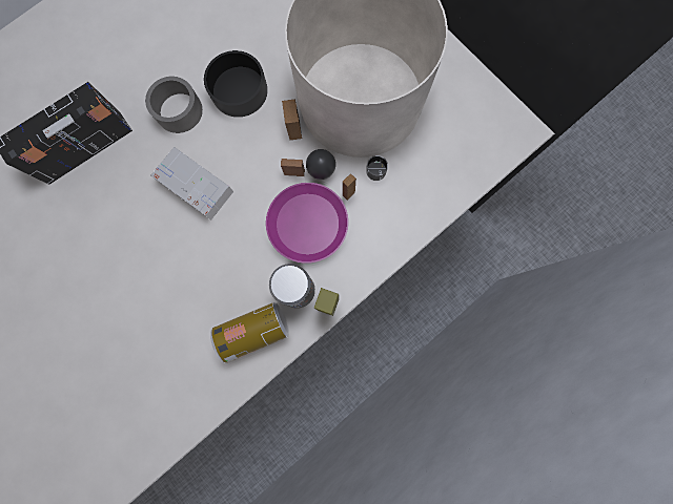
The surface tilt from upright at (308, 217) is 90 deg.
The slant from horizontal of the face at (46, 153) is 90 deg.
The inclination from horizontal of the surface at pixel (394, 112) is 90 deg.
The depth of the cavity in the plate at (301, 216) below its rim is 13 millimeters.
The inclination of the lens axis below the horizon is 80 deg.
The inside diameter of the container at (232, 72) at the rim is 105 millimeters.
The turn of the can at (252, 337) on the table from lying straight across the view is 23 deg.
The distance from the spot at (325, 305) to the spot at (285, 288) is 68 millimeters.
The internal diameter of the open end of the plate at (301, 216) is 149 millimeters.
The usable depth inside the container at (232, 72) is 44 millimeters.
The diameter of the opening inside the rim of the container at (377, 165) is 37 millimeters.
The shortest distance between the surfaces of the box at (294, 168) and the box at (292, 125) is 58 millimeters.
